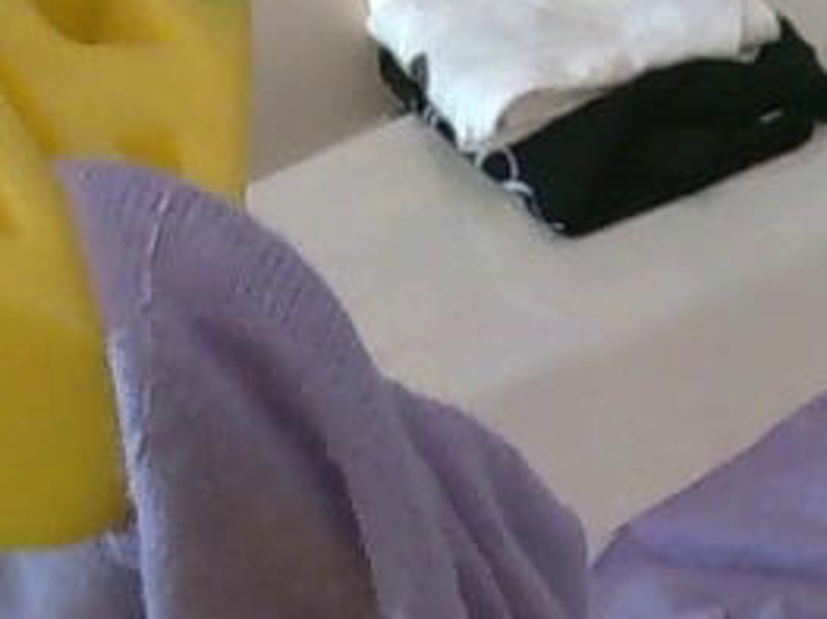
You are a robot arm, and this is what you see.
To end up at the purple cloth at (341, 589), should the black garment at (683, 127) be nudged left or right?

left

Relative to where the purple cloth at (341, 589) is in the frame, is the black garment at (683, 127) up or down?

up

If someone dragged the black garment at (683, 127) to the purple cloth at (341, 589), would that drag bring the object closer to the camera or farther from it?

closer

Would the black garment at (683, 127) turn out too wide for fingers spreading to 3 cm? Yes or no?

yes

